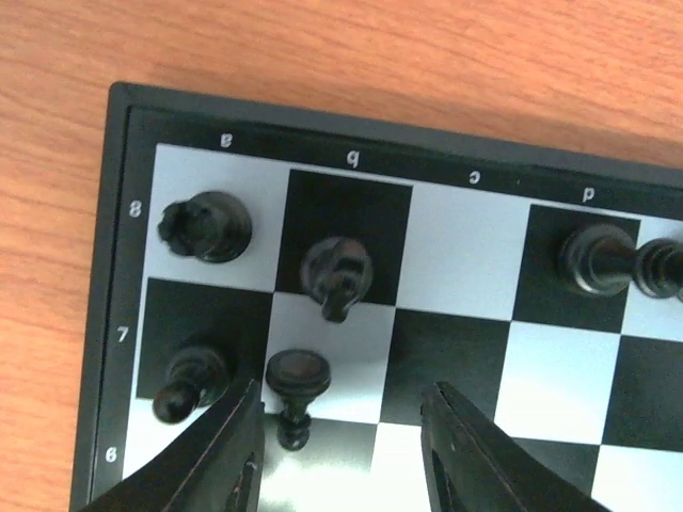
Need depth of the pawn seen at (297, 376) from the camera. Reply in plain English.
The camera is separated from the pawn seen at (297, 376) by 10.0 centimeters.
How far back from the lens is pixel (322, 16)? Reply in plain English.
The depth of pixel (322, 16) is 11.8 centimeters.
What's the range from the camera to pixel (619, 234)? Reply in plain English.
Pixel (619, 234) lies at roughly 10.2 centimeters from the camera.
